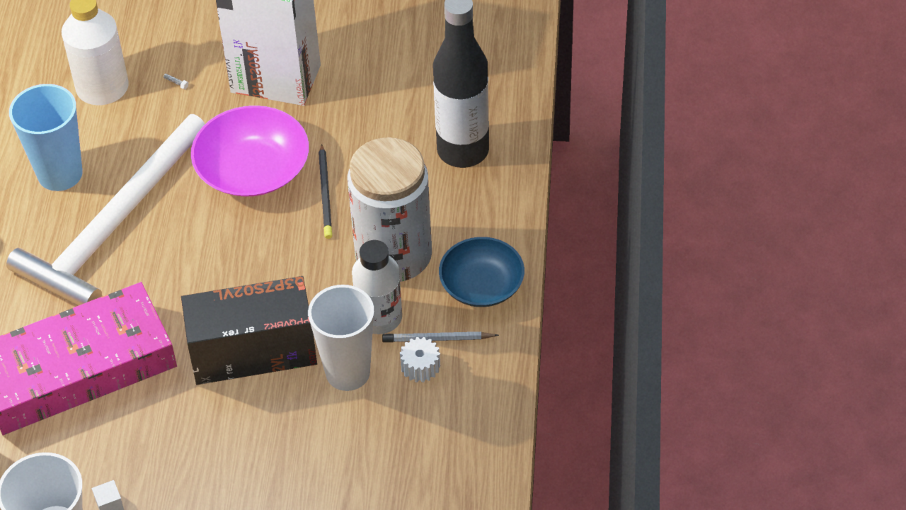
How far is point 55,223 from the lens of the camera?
2.310 metres

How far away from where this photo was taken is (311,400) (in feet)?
7.073

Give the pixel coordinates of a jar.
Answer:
(391, 202)

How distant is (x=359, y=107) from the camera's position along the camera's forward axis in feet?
7.891

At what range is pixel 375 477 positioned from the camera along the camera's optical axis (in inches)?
82.56

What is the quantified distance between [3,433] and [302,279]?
345 millimetres

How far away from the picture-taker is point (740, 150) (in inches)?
130.13

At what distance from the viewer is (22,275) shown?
2.251 metres

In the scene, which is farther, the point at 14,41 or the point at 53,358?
the point at 14,41

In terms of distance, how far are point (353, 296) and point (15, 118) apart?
0.454 m

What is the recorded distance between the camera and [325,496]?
6.839 ft

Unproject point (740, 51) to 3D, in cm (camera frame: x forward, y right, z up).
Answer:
(343.8, 47.7, 33.8)

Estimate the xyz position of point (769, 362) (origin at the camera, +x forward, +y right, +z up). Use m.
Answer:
(3.053, 0.467, -0.158)

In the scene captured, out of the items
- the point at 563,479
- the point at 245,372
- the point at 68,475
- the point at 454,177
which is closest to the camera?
the point at 68,475

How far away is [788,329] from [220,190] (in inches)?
43.83

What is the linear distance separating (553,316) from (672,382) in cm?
20.9

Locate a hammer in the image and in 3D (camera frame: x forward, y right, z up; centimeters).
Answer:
(102, 224), at (227.6, -38.4, 3.4)

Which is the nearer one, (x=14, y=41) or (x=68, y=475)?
(x=68, y=475)

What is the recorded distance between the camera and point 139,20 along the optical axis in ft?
8.201
